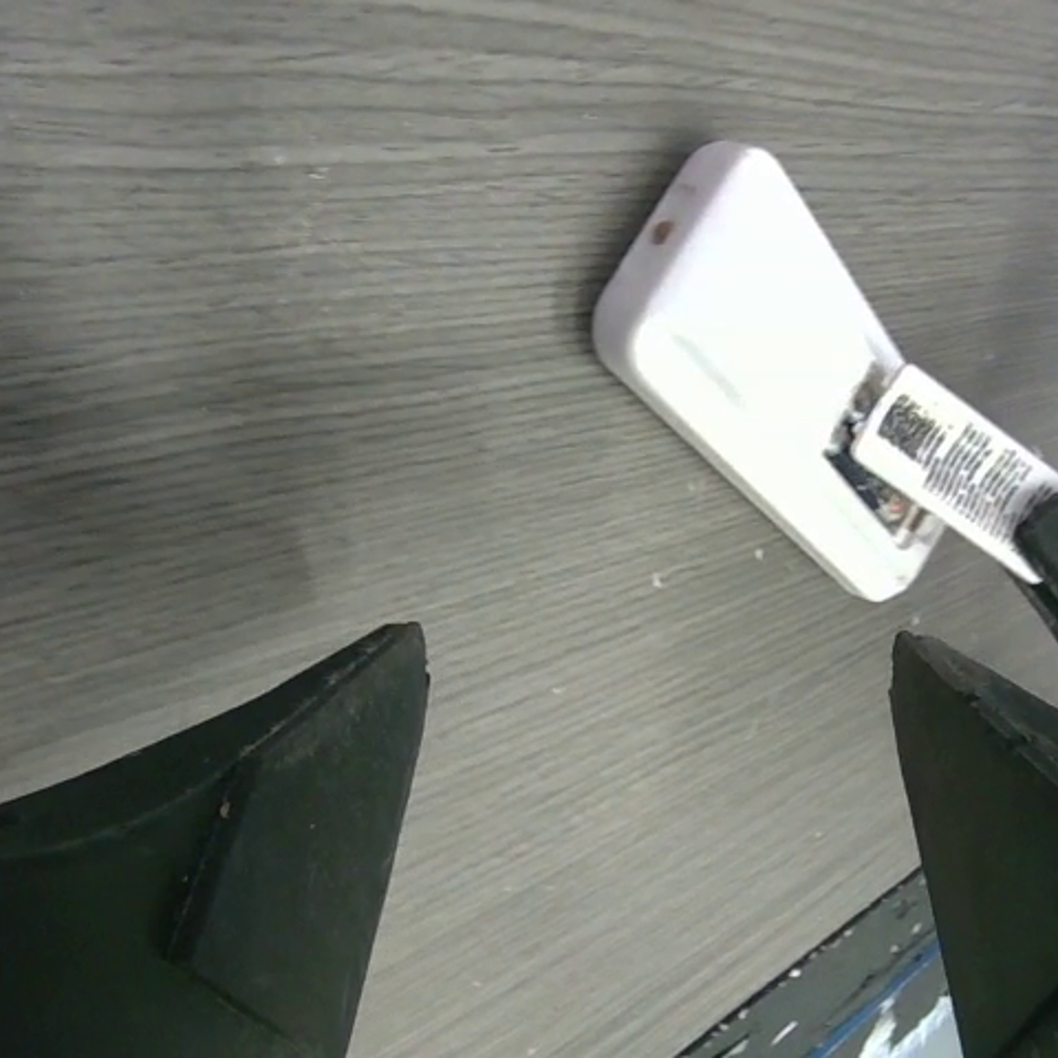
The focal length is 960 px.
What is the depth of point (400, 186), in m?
0.143
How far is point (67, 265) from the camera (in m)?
0.117
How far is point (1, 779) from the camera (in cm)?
13.2
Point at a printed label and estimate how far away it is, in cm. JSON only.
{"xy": [935, 450], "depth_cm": 20.4}
